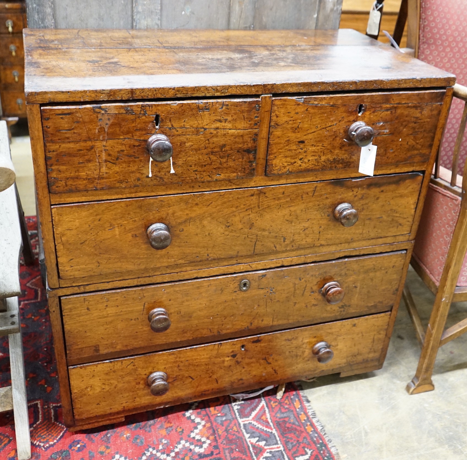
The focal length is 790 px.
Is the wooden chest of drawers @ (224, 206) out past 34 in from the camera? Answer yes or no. yes
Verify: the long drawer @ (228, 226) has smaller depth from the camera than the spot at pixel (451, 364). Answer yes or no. yes
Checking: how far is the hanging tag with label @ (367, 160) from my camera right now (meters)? 1.78 m
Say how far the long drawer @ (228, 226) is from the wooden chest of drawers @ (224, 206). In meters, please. 0.05 m
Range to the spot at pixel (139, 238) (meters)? 1.73 m
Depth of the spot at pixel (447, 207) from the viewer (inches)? 78 in
